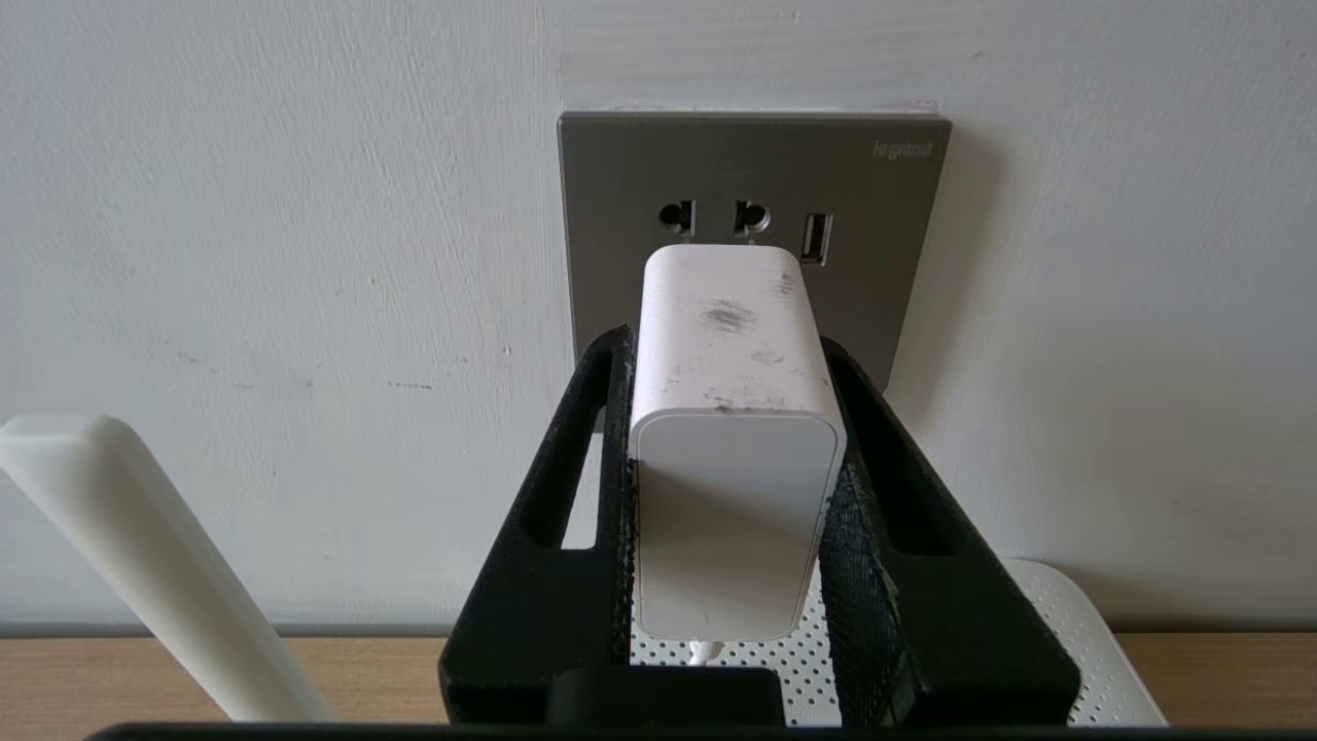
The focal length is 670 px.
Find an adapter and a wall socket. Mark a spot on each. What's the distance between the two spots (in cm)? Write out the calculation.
Adapter: at (733, 443), depth ≈ 9.3 cm
Wall socket: at (753, 176), depth ≈ 14.9 cm
Offset in the image plane ≈ 5.6 cm
Depth offset = 14.9 − 9.3 = 5.6 cm
Straight-line distance = √(offset in the image plane² + depth offset²) = √(5.6² + 5.6²) = 7.9 cm
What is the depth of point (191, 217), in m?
0.16
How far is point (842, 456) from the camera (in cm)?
9.4
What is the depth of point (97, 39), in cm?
13.7
